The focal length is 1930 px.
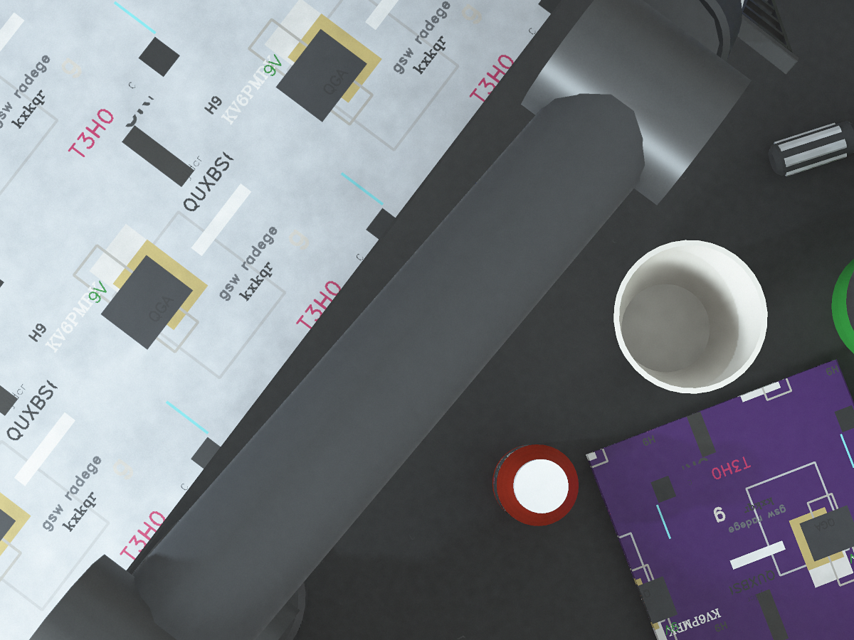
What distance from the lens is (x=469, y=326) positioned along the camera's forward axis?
0.806 metres

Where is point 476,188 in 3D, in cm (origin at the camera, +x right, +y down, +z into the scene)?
(2.1, -5.7, 83.7)

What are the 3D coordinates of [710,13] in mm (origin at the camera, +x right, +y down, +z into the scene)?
(135, -147, 923)

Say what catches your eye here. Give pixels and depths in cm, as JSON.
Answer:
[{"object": "cup", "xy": [690, 316], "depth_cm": 117.9}]

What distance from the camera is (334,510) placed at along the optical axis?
77.9cm

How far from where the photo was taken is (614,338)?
1181 millimetres

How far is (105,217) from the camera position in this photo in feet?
6.014

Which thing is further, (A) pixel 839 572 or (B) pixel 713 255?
(A) pixel 839 572

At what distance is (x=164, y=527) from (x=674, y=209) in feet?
1.201

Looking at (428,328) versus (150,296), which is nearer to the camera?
(428,328)

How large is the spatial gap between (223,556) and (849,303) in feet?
1.675

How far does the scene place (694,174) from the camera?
118.8 centimetres

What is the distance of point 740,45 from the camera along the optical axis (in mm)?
1194

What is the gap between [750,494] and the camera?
116.4 centimetres

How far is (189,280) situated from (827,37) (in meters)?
0.803

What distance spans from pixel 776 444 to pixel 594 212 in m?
0.375

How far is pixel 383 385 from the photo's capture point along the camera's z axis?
789mm

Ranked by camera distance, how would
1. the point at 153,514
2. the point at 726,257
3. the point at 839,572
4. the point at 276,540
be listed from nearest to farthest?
the point at 276,540
the point at 726,257
the point at 839,572
the point at 153,514
